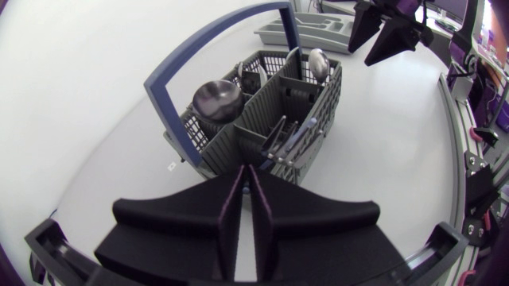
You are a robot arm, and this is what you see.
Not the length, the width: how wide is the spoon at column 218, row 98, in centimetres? 4.1 cm
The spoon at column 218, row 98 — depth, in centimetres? 13.6 cm
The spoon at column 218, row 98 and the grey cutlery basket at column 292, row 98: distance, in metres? 0.140 m
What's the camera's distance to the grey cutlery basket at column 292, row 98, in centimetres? 24.5 cm
